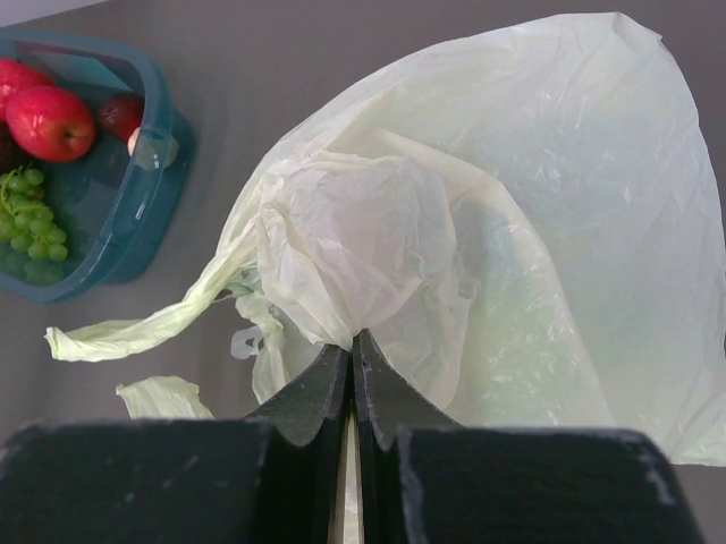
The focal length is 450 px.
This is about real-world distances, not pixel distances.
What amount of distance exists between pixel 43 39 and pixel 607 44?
1.729ft

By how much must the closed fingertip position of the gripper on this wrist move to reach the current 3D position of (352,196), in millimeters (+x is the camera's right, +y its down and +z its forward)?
(-1, -54, 44)

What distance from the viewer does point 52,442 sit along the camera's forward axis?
0.108 ft

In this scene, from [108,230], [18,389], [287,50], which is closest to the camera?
[108,230]

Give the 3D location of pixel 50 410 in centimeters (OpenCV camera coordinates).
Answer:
(-33.8, 14.6, 47.5)

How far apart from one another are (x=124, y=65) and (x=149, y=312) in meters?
0.240

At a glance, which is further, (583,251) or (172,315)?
(583,251)

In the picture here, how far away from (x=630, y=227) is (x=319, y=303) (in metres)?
0.250

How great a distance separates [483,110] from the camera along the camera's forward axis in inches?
11.42

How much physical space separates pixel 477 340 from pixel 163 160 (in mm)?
304

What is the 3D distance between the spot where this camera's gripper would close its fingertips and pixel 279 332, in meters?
0.217

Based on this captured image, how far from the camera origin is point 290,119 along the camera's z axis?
1.402 ft

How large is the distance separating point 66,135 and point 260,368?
360 millimetres

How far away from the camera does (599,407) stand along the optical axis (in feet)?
0.905

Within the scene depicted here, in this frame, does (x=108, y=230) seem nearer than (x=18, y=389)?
Yes

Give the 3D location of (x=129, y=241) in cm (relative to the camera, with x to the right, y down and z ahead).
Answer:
(-20.3, -3.0, 38.4)

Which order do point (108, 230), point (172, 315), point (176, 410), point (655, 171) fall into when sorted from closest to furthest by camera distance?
point (172, 315) < point (176, 410) < point (655, 171) < point (108, 230)

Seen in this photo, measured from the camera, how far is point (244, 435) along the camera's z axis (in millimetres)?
34

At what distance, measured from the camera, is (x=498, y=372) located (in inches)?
11.29

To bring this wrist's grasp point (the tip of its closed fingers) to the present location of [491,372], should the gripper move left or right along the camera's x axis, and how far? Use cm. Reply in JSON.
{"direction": "right", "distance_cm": 8.7}

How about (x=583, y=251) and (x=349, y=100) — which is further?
(x=583, y=251)

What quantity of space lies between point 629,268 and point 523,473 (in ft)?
1.031

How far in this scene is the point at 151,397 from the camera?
272 millimetres

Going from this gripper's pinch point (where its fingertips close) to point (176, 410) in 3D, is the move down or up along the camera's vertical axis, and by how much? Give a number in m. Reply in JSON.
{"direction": "down", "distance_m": 0.061}

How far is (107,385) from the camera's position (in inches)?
17.82

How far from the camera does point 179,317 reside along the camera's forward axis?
236 millimetres

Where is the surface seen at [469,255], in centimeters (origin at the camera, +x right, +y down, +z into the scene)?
(7.0, -1.3, 29.2)
